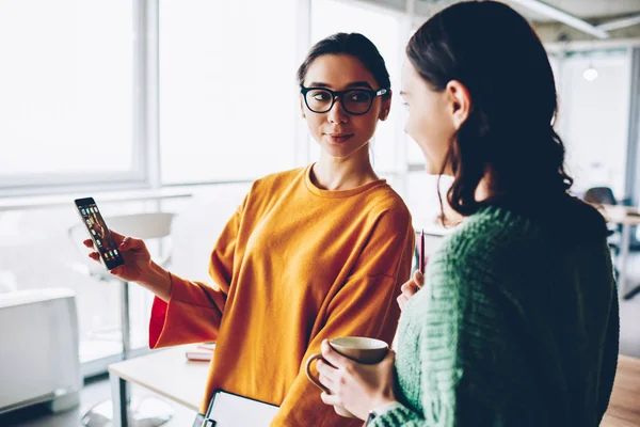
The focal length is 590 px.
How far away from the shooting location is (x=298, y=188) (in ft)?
3.86

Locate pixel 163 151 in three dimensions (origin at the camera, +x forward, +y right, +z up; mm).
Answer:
(4027, -1065, 425)

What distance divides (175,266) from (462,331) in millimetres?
3701

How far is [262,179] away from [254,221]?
98 mm

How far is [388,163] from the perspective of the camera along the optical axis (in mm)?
6395

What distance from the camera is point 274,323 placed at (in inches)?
42.9

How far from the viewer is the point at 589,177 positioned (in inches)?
342

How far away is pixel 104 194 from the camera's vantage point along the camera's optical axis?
11.5 ft

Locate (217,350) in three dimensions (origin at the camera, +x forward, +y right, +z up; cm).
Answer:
(115, -20, -27)

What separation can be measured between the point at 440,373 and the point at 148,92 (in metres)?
3.61

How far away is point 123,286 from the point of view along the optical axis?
315 centimetres

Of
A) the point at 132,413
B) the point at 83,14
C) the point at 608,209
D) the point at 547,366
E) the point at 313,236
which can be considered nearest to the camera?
the point at 547,366

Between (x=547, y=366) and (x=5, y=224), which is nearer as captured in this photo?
(x=547, y=366)

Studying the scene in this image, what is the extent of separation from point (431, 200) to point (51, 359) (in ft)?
16.0

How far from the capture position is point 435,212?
666cm

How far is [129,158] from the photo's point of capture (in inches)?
153

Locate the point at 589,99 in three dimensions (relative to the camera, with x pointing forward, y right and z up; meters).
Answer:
(8.58, 3.91, 1.65)

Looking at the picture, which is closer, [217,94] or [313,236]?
[313,236]

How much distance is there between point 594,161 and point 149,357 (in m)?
8.36

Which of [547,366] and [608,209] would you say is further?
[608,209]

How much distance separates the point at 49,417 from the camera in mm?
2949

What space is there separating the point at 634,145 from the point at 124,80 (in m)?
6.88

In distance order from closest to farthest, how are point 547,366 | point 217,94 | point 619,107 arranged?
1. point 547,366
2. point 217,94
3. point 619,107
